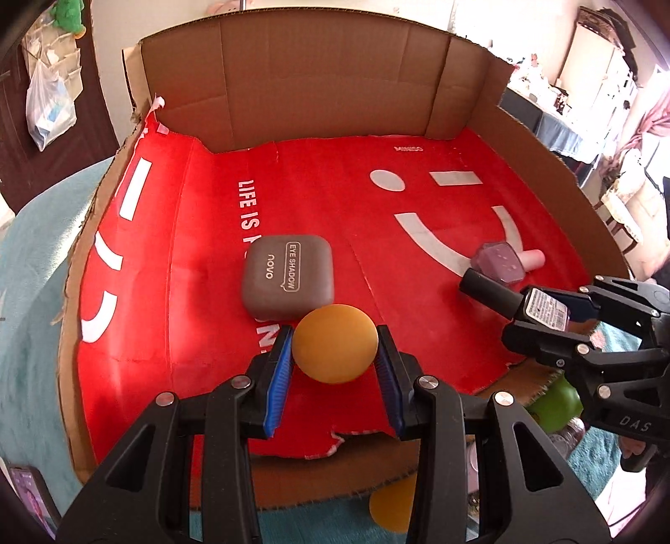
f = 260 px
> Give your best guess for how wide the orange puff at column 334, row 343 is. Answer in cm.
about 3.7 centimeters
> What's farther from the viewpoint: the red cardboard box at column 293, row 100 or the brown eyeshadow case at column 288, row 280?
the red cardboard box
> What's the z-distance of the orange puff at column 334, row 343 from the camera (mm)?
about 105 millimeters
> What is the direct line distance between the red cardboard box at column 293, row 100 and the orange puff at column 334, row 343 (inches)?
about 8.3 inches
